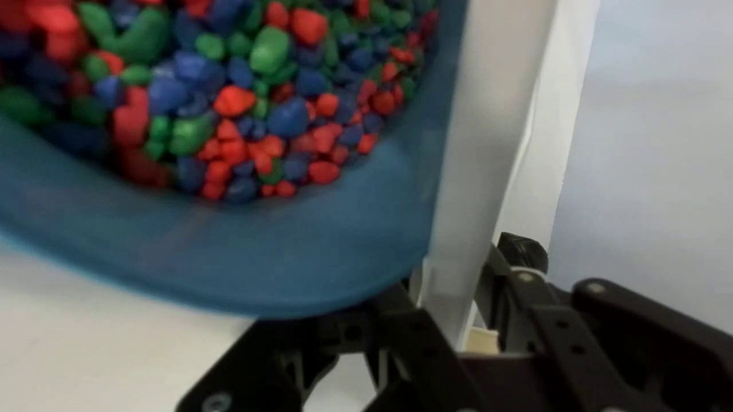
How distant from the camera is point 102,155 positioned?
0.079m

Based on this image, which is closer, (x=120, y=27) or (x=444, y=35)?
(x=120, y=27)

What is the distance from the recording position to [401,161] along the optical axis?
5.38 inches

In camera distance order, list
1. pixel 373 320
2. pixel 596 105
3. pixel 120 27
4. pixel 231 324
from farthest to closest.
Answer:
pixel 596 105 > pixel 231 324 > pixel 373 320 > pixel 120 27

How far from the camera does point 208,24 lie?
0.077 metres

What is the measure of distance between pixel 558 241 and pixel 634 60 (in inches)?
15.44

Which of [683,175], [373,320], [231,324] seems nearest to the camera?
[373,320]

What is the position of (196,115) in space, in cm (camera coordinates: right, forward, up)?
(-3.4, 8.4, 1.9)

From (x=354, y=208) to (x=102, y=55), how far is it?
0.234 feet

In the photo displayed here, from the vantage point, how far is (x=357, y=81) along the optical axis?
117mm

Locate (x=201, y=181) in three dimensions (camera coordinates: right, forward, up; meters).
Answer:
(-0.037, 0.095, 0.006)

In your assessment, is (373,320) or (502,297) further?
(502,297)

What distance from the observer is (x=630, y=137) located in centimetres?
70.1

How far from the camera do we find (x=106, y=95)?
73 millimetres

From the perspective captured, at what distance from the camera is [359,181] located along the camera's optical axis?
12.9cm

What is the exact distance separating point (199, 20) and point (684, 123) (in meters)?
0.811

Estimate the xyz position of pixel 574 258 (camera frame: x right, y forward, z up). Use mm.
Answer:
(312, 637, -76)

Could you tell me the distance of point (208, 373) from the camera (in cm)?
8.9

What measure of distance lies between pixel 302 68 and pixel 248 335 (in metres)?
0.065

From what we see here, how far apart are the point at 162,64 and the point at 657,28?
3.140 ft

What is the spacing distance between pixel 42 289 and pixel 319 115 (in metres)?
0.075

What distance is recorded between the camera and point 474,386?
0.251ft

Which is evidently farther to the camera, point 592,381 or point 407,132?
point 407,132
